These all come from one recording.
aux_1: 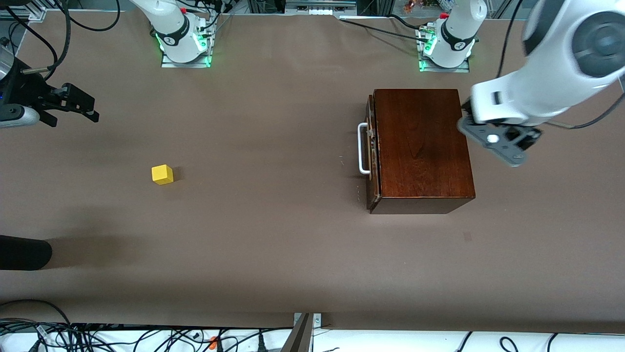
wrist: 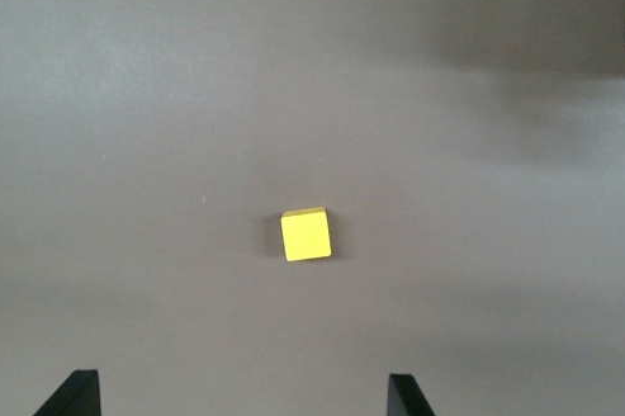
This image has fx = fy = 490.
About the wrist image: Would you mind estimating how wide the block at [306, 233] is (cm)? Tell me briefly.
Looks like 5.5 centimeters.
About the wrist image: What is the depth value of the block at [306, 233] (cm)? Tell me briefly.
53.5 centimeters from the camera.
